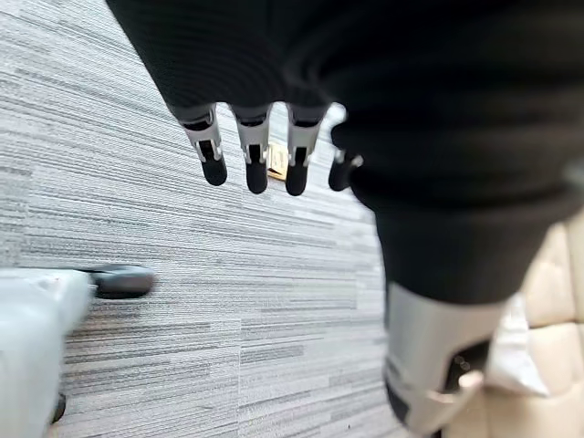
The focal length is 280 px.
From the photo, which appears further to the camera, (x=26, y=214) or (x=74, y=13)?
(x=74, y=13)

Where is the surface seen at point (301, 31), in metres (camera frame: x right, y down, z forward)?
(0.001, -0.040, 0.056)

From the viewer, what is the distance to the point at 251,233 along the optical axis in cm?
79.3

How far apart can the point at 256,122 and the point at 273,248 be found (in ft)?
2.301

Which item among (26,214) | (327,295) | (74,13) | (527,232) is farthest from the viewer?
(327,295)

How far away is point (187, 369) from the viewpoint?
0.648 m

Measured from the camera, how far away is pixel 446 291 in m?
0.055

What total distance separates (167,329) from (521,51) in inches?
28.16

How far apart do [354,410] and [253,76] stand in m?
1.074

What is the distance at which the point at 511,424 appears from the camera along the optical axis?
3.068ft

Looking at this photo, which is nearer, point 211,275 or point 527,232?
point 527,232

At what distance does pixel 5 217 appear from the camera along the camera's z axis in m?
0.501

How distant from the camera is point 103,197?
593 millimetres

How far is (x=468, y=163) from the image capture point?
4.9cm

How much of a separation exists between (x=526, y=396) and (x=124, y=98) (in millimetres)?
1447

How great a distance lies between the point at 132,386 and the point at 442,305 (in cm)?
70.3

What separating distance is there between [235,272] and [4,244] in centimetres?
44.0

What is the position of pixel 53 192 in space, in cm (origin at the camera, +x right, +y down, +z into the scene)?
(-46.7, -8.1, 54.5)

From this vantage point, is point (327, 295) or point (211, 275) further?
point (327, 295)

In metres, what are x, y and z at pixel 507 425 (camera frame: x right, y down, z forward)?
(0.693, 0.630, 0.940)

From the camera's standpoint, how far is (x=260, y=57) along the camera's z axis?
6.9cm

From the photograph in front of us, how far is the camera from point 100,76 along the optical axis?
2.024ft

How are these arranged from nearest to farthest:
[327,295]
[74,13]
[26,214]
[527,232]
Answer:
1. [527,232]
2. [26,214]
3. [74,13]
4. [327,295]
